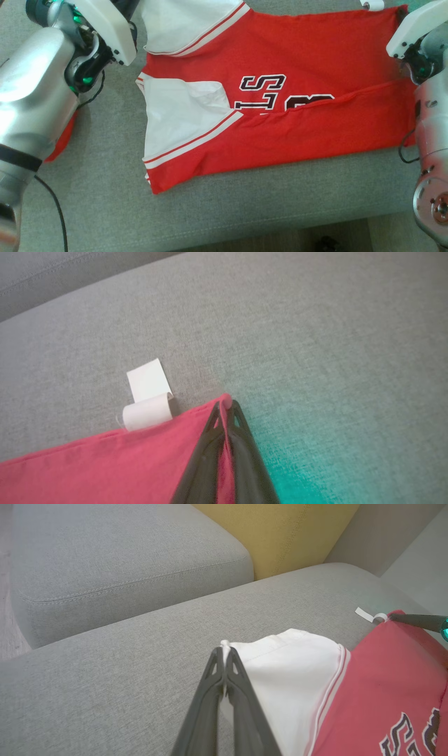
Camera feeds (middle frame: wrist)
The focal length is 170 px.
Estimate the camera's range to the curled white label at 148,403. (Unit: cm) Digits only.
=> 10.2
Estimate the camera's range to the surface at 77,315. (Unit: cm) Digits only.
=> 16.1
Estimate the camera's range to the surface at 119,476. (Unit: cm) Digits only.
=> 9.6
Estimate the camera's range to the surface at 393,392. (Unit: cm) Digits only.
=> 10.7
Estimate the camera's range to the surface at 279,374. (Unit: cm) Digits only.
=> 11.5
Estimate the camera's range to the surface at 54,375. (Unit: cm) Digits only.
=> 13.2
